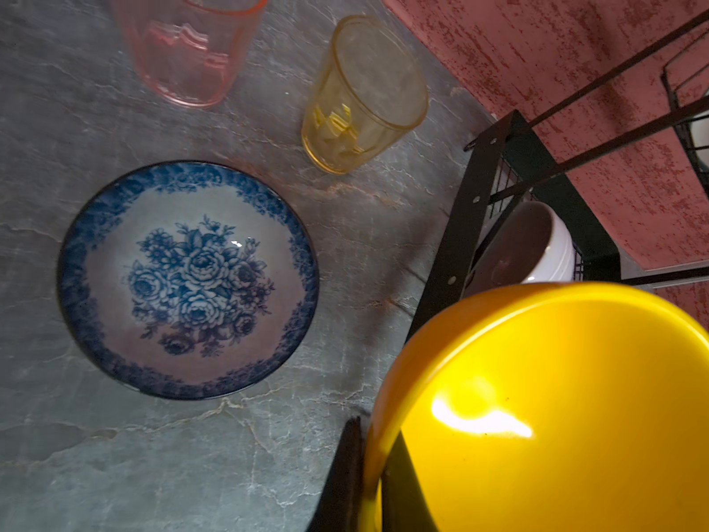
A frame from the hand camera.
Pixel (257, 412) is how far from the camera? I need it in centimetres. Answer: The camera is 21.0 centimetres from pixel (257, 412).
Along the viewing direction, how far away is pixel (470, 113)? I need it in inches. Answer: Close to 16.9 inches.
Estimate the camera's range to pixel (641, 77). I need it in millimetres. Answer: Roughly 384 millimetres.
